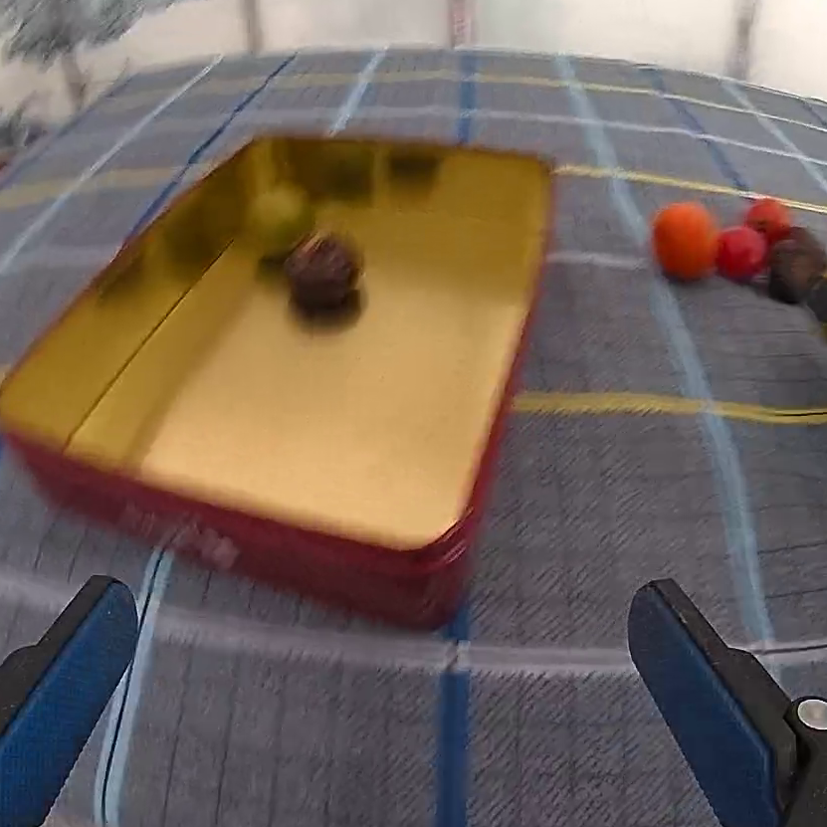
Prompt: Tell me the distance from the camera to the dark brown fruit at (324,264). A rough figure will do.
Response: 28cm

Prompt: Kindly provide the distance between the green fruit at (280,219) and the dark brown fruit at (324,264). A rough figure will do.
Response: 5cm

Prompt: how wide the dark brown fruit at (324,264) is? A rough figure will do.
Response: 4cm

